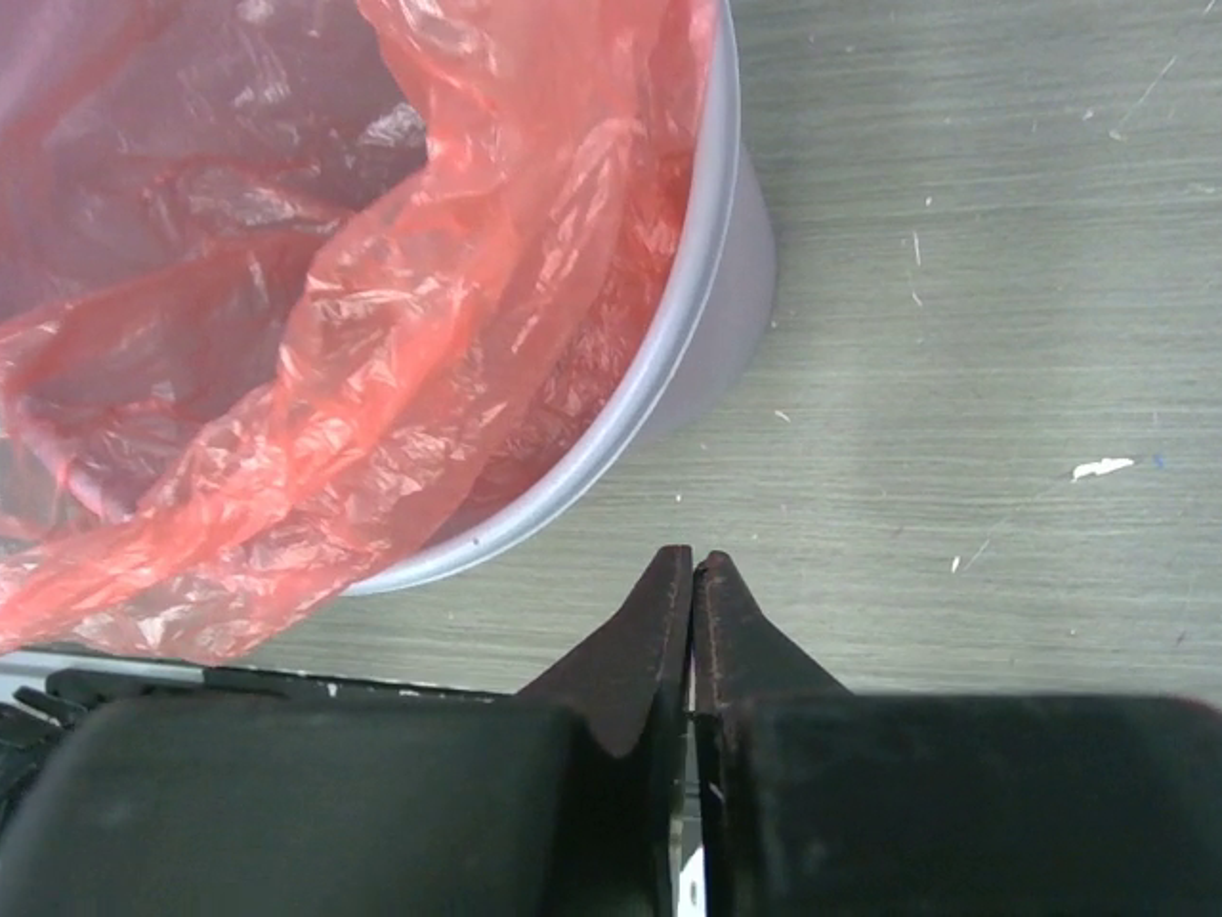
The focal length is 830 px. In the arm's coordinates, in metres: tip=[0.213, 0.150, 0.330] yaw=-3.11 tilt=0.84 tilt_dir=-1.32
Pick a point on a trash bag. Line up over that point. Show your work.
Trash bag: pixel (273, 138)
Going straight down, the gripper lands at: (837, 469)
Error right in the picture ≈ -0.212 m
Error up in the picture ≈ 0.142 m
Picture right, in the arm's axes = (cos(yaw), sin(yaw)) = (cos(-3.11), sin(-3.11)) = (-1.000, -0.032)
Picture up, in the arm's axes = (-sin(yaw), cos(yaw)) = (0.032, -1.000)
Move = error right × picture right + error up × picture up = -0.212 × (-1.000, -0.032) + 0.142 × (0.032, -1.000) = (0.217, -0.135) m
Target = tip + move = (0.213, 0.150) + (0.217, -0.135) = (0.430, 0.015) m
Distance to move = √(0.217² + (-0.135)²) = 0.256 m
Lined up before moving (within 0.02 m)? 0.256 ≥ 0.02, so no
